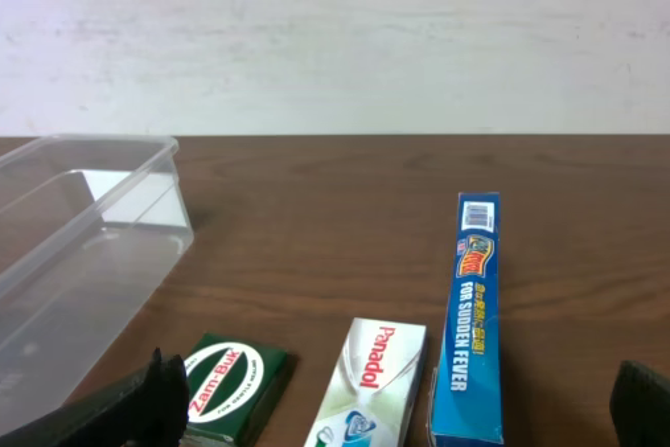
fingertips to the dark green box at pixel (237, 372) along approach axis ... 12.8 centimetres
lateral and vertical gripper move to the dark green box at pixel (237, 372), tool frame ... left by 9.8 centimetres and down by 11.0 centimetres
